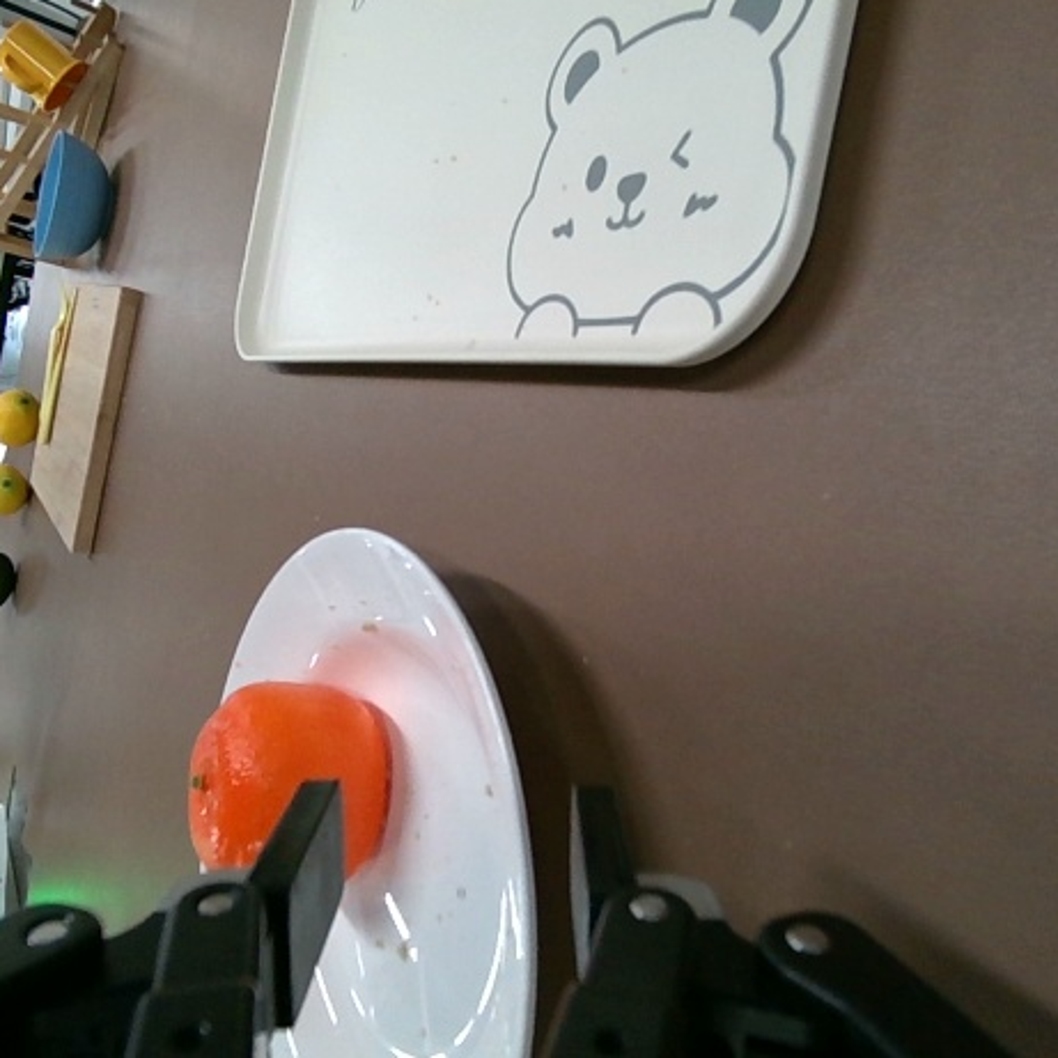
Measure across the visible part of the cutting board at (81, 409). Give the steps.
Real span ≈ 23.6 cm
Edges: (57, 532), (105, 289)
Span in pixels = √((105 - 57)² + (532 - 289)²) = 248 px
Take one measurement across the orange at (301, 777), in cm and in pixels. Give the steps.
Real span ≈ 6.8 cm
Edges: (192, 772), (389, 782)
Span in pixels = √((389 - 192)² + (782 - 772)²) = 197 px
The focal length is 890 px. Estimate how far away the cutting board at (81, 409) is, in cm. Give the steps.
Distance = focal length × real span / span in pixels = 890 × 23.6 / 248 = 84.7 cm
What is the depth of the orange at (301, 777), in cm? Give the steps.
Distance = focal length × real span / span in pixels = 890 × 6.8 / 197 = 30.7 cm
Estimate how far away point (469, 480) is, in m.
0.307
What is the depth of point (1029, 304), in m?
0.162
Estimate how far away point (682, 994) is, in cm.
9.6
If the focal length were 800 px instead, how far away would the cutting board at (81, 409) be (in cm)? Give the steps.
Distance = focal length × real span / span in pixels = 800 × 23.6 / 248 = 76.1 cm
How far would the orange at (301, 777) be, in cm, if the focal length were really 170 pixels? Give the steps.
Distance = focal length × real span / span in pixels = 170 × 6.8 / 197 = 5.9 cm
